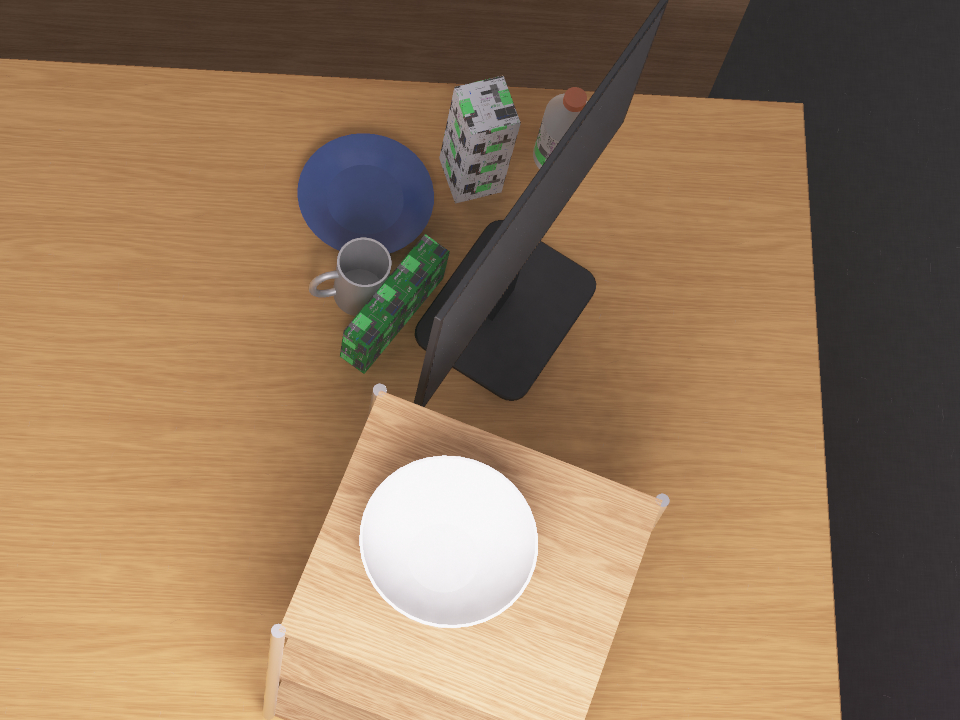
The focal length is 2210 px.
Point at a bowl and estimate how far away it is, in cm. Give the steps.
Location: (448, 541)
Opposite edges: (359, 542), (537, 542)
Apparent size = 537 - 359 = 178 px
Real size ≈ 18.8 cm
Distance = focal length · real size / apparent size = 2210 · 18.8 / 178 = 233.4 cm
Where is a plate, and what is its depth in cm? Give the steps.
Location: (365, 192)
Opposite edges: (298, 189), (433, 195)
Apparent size = √((433 - 298)² + (195 - 189)²) = 135 px
Real size ≈ 18.0 cm
Distance = focal length · real size / apparent size = 2210 · 18.0 / 135 = 294.7 cm
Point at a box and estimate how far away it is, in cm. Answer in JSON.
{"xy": [479, 139], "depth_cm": 281.0}
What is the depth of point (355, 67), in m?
3.702
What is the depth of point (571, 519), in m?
2.414
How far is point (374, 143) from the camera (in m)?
2.976
